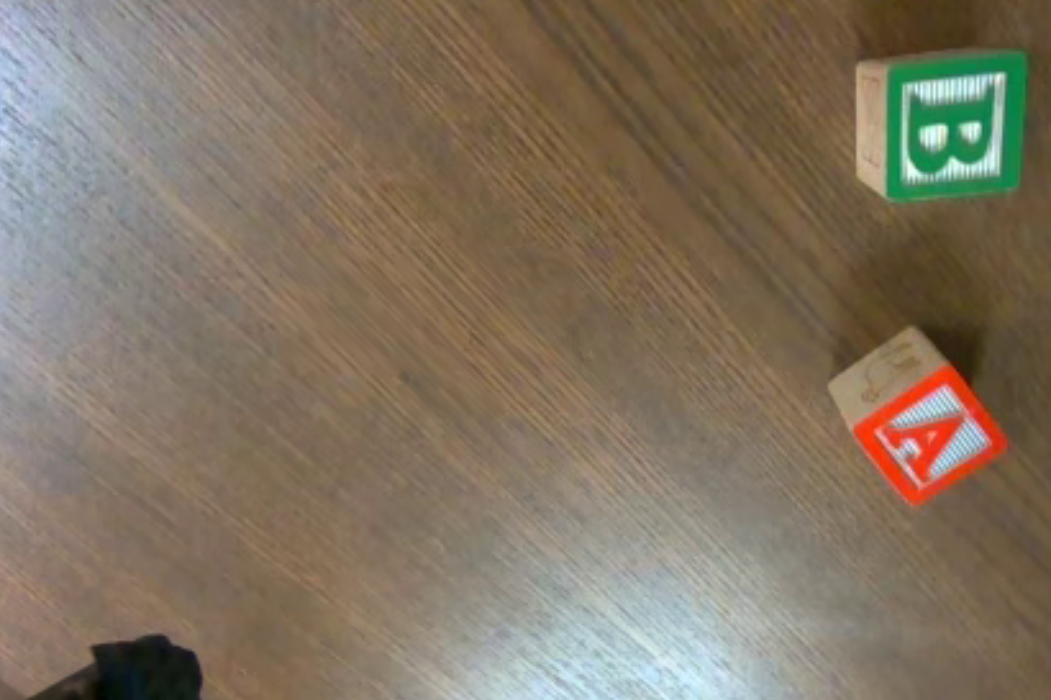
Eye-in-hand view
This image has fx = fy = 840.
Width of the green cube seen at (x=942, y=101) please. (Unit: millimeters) 37 millimeters
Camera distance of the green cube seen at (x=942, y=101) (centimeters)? 18.3 centimeters
